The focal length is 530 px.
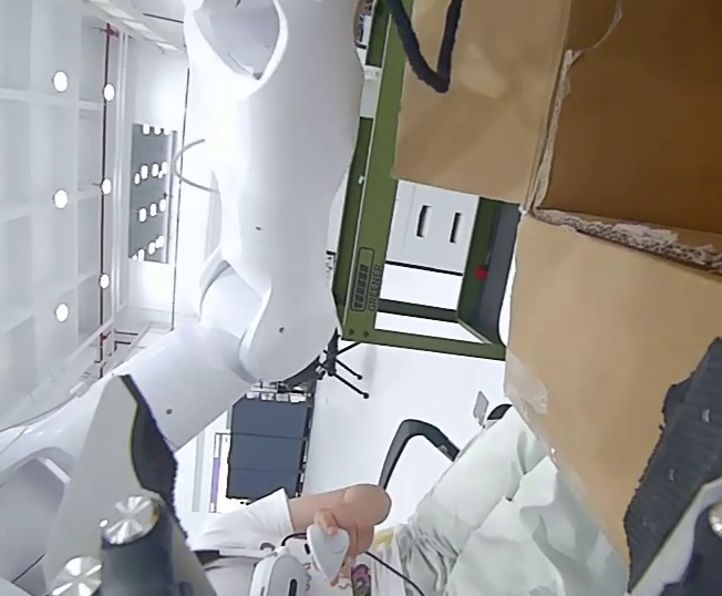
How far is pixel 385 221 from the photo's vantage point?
2.931 feet

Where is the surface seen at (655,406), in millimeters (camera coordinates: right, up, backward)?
(108, -40, -181)

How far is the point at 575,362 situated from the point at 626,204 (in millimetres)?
119

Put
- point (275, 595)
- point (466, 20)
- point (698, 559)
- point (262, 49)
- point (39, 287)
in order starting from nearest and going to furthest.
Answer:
point (698, 559) → point (262, 49) → point (466, 20) → point (275, 595) → point (39, 287)

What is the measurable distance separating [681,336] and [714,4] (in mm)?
228

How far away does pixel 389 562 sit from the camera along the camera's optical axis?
848 millimetres

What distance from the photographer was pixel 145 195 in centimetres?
707.2

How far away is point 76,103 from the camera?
21.630 ft

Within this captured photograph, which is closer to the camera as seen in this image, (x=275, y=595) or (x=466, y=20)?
(x=466, y=20)

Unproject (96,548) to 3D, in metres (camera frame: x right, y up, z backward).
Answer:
(-0.042, -0.039, -0.083)

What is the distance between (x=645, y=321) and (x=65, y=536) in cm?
19.0

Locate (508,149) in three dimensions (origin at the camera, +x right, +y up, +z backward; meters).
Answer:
(0.086, 0.089, -0.314)

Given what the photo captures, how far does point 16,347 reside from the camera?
606.4 centimetres

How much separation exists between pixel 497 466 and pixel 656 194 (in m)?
0.59

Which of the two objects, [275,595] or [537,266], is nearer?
[537,266]

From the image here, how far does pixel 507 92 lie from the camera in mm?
311

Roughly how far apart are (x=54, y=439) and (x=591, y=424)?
0.41m

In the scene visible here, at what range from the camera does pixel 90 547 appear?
0.08 meters

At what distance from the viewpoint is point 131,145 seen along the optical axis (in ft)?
23.05

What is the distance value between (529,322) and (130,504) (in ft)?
0.81

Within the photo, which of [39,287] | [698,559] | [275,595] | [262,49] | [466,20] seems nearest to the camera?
[698,559]

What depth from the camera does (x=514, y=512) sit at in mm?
691
